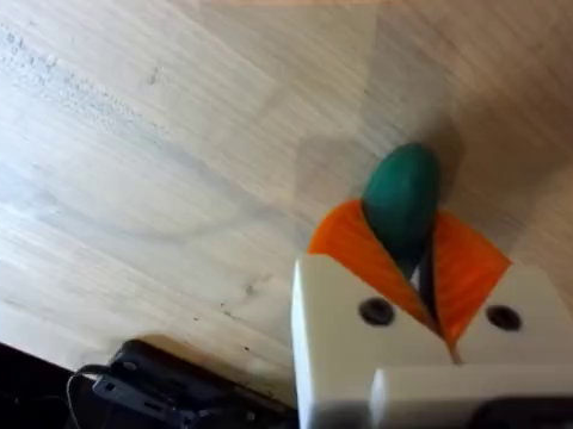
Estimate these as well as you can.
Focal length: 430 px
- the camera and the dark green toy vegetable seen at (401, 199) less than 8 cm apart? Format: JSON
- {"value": false}
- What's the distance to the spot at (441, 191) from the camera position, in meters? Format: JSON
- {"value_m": 0.195}
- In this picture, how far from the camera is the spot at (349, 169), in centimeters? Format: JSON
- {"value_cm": 19.3}
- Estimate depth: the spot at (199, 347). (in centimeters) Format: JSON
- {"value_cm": 27.1}
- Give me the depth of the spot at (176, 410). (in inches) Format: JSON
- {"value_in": 11.6}
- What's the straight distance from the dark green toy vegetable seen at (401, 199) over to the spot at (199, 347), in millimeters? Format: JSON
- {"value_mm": 166}
